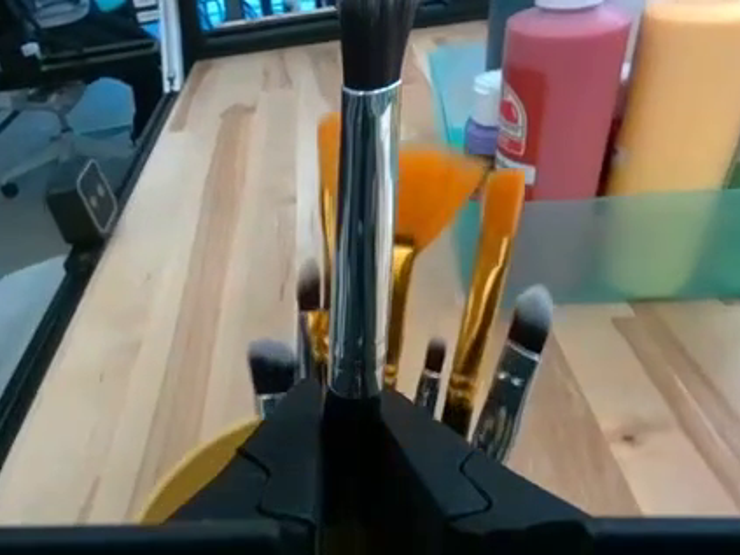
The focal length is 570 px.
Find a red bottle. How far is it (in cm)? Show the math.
Position in the image: (567, 35)
Edge pixels: (502, 94), (617, 104)
Size in pixels = √((617 - 502)² + (104 - 94)²) = 115 px
Actual size ≈ 4.9 cm
Depth = focal length · actual size / size in pixels = 570 · 4.9 / 115 = 24.3 cm
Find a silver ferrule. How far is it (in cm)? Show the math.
Position in the image: (368, 132)
Edge pixels: (355, 398), (372, 92)
Size in pixels = √((372 - 355)² + (398 - 92)²) = 306 px
Actual size ≈ 4.5 cm
Depth = focal length · actual size / size in pixels = 570 · 4.5 / 306 = 8.4 cm
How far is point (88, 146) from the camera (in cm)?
270.1
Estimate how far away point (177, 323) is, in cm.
33.8
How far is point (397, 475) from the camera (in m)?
0.077
